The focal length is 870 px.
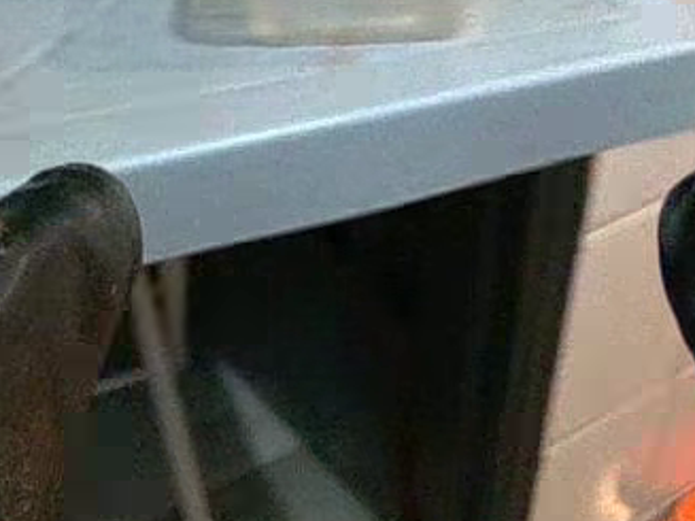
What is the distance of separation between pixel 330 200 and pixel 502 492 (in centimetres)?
55.0

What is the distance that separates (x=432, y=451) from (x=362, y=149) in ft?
1.929

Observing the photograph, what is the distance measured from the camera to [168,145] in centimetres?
28.4

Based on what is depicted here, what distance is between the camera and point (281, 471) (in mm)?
1037

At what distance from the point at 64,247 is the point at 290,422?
102.8 cm

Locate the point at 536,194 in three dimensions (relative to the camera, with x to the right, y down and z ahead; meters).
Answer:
(0.125, -0.045, 0.574)

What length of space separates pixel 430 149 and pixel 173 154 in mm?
98

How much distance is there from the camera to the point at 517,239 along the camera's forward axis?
0.608 meters

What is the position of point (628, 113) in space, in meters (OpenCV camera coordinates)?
(0.118, -0.062, 0.362)

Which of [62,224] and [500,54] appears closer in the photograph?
[62,224]

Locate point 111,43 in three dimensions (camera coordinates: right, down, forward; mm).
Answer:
(-96, -88, 344)

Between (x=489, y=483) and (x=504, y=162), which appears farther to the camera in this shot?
(x=489, y=483)

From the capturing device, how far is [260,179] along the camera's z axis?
299mm

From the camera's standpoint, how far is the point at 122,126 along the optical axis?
0.962ft

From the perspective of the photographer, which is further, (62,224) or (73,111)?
(73,111)

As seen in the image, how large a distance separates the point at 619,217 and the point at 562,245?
0.198 ft

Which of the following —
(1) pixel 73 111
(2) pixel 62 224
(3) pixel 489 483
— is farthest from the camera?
(3) pixel 489 483

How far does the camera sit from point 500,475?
0.783 metres

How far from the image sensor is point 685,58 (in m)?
0.358

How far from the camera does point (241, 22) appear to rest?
348 millimetres

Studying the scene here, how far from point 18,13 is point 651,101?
0.277 metres

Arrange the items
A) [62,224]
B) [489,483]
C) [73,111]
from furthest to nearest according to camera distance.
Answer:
[489,483]
[73,111]
[62,224]

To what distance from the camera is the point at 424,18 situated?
34.3 cm
